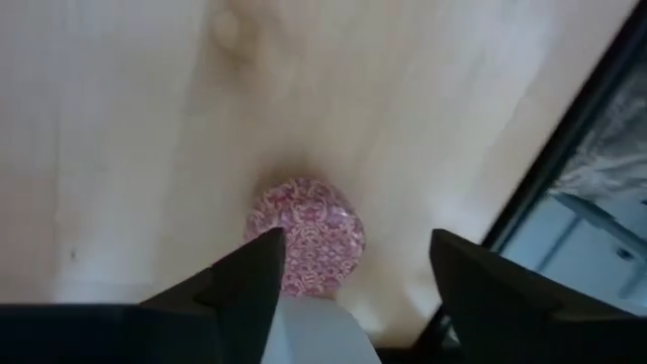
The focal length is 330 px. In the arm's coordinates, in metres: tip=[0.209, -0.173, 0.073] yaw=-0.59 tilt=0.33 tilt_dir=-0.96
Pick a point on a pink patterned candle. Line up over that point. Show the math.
Pink patterned candle: pixel (307, 233)
Going straight down, the gripper lands at: (299, 155)
Offset right in the image ≈ -0.006 m (as if seen from straight overhead; perspective puts the point's pixel right of the landing spot)
Offset up in the image ≈ -0.026 m
Image right, in the arm's axes = (cos(yaw), sin(yaw)) = (cos(-0.59), sin(-0.59)) = (0.831, -0.556)
Image up, in the arm's axes = (-sin(yaw), cos(yaw)) = (0.556, 0.831)
Move = offset right × image right + offset up × image up = -0.006 × (0.831, -0.556) + (-0.026) × (0.556, 0.831) = (-0.019, -0.018) m
Goal = tip + move = (0.209, -0.173) + (-0.019, -0.018) = (0.190, -0.191) m
Length of the move = √((-0.019)² + (-0.018)²) = 0.026 m
Lined up before moving (within 0.02 m)? 0.026 ≥ 0.02, so no
